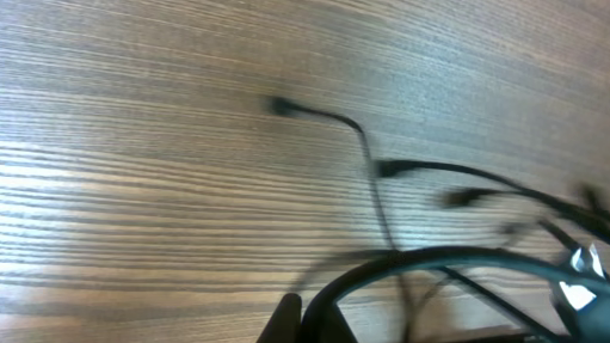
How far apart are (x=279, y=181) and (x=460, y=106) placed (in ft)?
0.54

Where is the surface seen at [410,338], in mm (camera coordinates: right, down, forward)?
(127, 201, 458)

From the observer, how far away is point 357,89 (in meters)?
0.28

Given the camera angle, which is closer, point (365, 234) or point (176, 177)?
point (176, 177)

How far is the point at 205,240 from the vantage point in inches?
11.94

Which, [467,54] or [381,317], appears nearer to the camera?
[467,54]

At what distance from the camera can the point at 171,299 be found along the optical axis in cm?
31.8

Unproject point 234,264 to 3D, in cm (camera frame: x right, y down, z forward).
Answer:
(-5.9, 7.8, 32.3)

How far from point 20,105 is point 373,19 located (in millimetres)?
223

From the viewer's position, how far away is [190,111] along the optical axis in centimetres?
25.4

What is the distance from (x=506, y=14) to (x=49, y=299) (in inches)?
15.96

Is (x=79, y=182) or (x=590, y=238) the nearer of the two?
(x=79, y=182)

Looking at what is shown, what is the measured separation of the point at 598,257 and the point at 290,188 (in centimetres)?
47.4

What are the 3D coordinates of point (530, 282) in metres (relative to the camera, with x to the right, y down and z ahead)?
(0.292, 0.144, 0.490)

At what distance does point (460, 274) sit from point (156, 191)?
1.111 ft

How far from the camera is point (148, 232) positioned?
0.28m

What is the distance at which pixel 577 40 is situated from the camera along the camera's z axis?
0.33 metres

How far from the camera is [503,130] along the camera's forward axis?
1.151 ft

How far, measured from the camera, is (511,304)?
49.8cm

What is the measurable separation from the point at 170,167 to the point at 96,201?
5.3 cm

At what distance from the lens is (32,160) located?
23.7cm

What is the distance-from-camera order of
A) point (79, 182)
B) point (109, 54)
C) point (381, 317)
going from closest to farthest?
point (109, 54) < point (79, 182) < point (381, 317)

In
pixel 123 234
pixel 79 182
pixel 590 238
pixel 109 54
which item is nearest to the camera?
pixel 109 54
